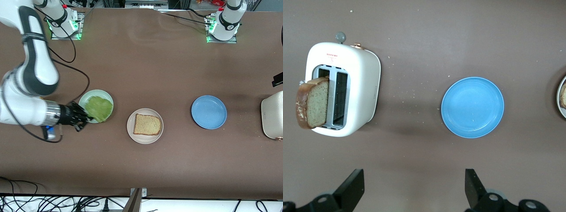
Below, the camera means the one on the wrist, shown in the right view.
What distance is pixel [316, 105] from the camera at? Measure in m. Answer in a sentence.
From the lens, pixel [316, 105] is about 0.365 m away.
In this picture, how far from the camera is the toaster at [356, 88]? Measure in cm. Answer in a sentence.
The estimated depth of the toaster at [356, 88] from the camera is 39.3 cm.
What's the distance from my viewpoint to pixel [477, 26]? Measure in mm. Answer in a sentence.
The camera sees pixel [477, 26] at a depth of 510 mm.
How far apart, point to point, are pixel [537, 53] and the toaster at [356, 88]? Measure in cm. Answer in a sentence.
The actual distance between pixel [537, 53] and the toaster at [356, 88] is close to 53.7 cm.
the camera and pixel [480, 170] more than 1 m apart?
No
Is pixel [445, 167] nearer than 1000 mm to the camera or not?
Yes
